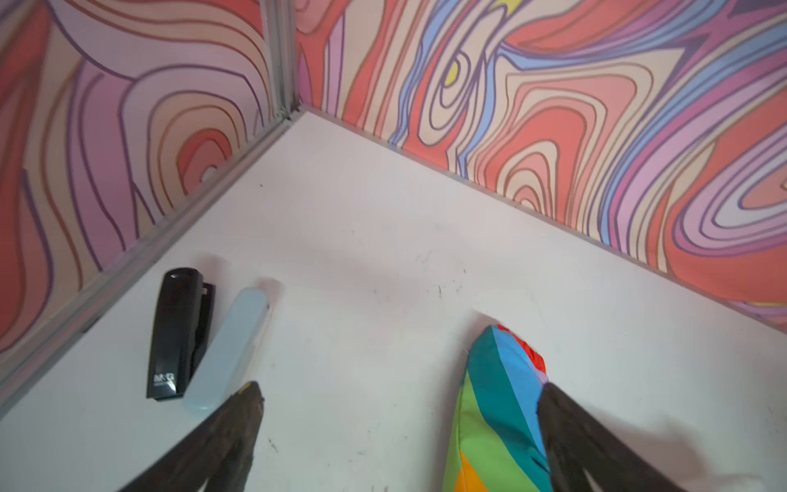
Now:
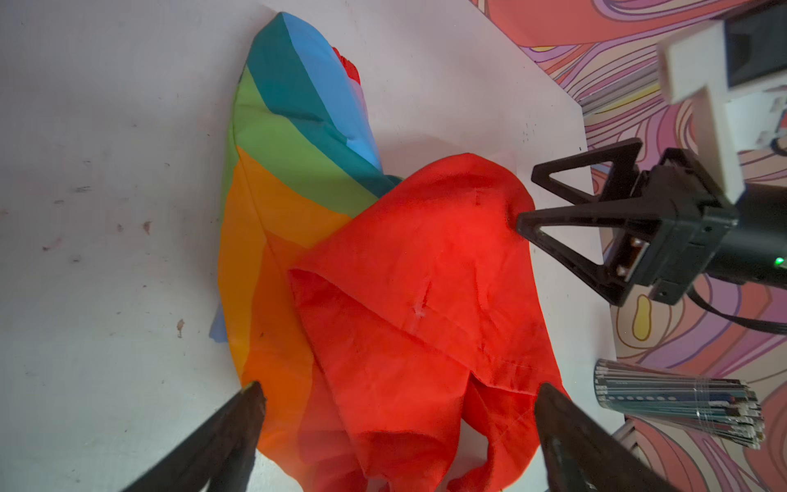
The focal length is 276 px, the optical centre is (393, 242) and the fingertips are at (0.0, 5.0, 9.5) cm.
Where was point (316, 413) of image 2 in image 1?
out of view
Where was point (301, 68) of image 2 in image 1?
[507, 381]
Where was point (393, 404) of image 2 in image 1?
out of view
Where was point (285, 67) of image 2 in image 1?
[495, 378]
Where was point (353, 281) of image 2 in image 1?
out of view
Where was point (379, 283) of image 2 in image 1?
out of view
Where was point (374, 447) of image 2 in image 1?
out of view
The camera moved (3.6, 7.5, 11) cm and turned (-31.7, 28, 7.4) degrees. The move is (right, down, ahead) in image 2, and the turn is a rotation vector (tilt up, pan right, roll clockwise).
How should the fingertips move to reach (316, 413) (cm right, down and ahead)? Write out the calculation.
In image 1: out of view, so can't triangulate
Depth ~ 14.7 cm
Right of the camera ~ -4.1 cm
Down from the camera ~ 8.6 cm
Offset = (right, down, depth) - fingertips = (-4.1, 8.6, 14.7) - (0.0, 5.0, 9.5) = (-4.1, 3.6, 5.2) cm
Between the fingers? no
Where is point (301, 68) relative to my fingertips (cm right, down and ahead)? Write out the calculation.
In image 1: (507, 381)
Lens distortion: small, but non-square pixels can throw off triangulation
Depth ~ 20.8 cm
Right of the camera ~ -6.9 cm
Down from the camera ~ -12.3 cm
Offset = (right, down, depth) - fingertips = (-6.9, -12.3, 20.8) - (0.0, 5.0, 9.5) = (-6.9, -17.3, 11.3) cm
Between the fingers? no
